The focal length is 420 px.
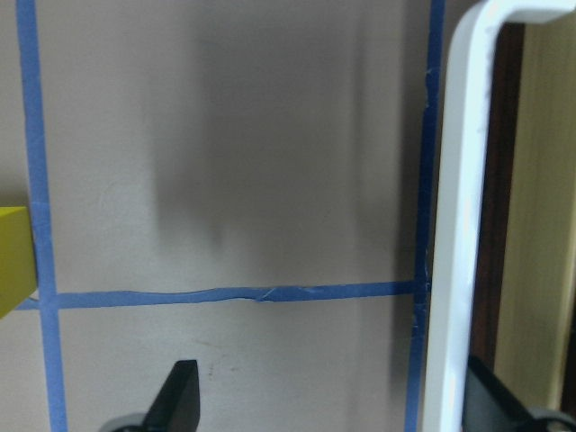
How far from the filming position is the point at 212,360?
27.9cm

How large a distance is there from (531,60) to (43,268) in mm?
281

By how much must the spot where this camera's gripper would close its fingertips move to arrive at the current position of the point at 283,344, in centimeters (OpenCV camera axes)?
(-1.7, 2.9, 12.6)

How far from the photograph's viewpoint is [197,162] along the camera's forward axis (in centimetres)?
25.6

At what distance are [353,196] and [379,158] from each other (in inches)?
1.20

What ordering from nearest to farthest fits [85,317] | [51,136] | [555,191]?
[555,191]
[51,136]
[85,317]

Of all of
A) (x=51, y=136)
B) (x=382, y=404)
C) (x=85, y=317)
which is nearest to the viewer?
(x=51, y=136)

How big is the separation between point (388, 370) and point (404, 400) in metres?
0.03

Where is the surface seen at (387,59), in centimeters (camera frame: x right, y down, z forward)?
(6.2, -10.1, 26.8)

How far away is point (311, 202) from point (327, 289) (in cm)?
6.1

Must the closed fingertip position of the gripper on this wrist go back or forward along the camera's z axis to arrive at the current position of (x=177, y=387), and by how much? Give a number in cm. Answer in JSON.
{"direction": "back", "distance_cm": 3.5}

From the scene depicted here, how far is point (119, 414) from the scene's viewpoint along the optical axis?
27.3 cm

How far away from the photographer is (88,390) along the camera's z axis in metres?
0.27

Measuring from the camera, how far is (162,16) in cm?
24.0

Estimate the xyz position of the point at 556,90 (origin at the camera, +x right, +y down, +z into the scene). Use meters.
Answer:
(0.107, -0.051, 0.167)

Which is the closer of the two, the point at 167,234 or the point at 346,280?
the point at 167,234

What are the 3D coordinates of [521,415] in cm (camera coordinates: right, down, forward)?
(6.1, 5.2, 11.0)

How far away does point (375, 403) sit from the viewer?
0.31m

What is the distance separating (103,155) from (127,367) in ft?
0.45

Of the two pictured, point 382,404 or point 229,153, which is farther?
point 382,404

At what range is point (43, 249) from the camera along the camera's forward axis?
9.78 inches

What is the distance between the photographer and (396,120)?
275 millimetres

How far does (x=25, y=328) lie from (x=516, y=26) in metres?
0.31

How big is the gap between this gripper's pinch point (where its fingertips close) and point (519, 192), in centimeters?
12.2

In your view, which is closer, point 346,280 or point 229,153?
point 229,153

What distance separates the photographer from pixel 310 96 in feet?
0.86

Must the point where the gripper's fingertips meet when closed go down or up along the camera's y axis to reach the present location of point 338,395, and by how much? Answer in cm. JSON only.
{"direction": "down", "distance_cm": 7.1}
